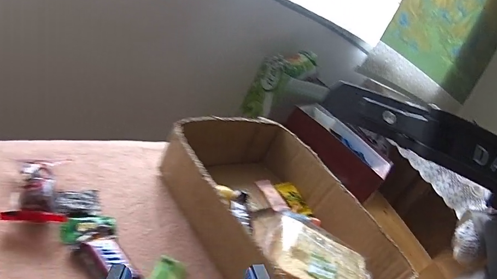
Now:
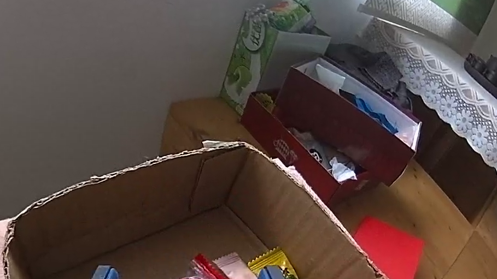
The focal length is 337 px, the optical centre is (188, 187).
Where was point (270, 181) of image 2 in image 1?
[291, 145]
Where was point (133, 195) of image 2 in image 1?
[225, 135]
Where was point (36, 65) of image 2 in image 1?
[105, 66]
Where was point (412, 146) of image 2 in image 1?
[382, 176]
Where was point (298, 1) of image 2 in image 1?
[308, 56]
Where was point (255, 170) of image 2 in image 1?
[283, 140]
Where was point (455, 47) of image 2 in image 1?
hidden
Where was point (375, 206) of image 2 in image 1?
hidden
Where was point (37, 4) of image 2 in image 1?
[120, 19]
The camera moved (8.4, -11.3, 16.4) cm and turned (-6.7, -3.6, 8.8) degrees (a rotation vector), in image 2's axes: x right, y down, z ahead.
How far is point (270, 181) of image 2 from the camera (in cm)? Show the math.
Same point in image 1: (291, 145)
Lens distortion: small
With the camera's turn undone = (291, 145) rotated by (6.7, 3.6, -8.8) degrees = (306, 85)
Parallax in y = 85 - 181 = -96 px
Pixels from centre = 85 - 187 = -102 px
Depth = (focal length * move down - pixels from centre * move ahead) / parallax = (337 * (-11.3) - (-102) * 16.4) / (-96) = (-3808.1 - (-1672.8)) / (-96) = -2135.3 / (-96) = 22.2 cm
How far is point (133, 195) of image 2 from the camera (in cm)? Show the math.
Same point in image 1: (225, 135)
Lens distortion: small
With the camera's turn undone = (225, 135) rotated by (6.7, 3.6, -8.8) degrees = (236, 86)
Parallax in y = 86 - 195 = -109 px
Pixels from centre = 86 - 187 = -101 px
Depth = (focal length * move down - pixels from centre * move ahead) / parallax = (337 * (-11.3) - (-101) * 16.4) / (-109) = (-3808.1 - (-1656.4)) / (-109) = -2151.7 / (-109) = 19.7 cm
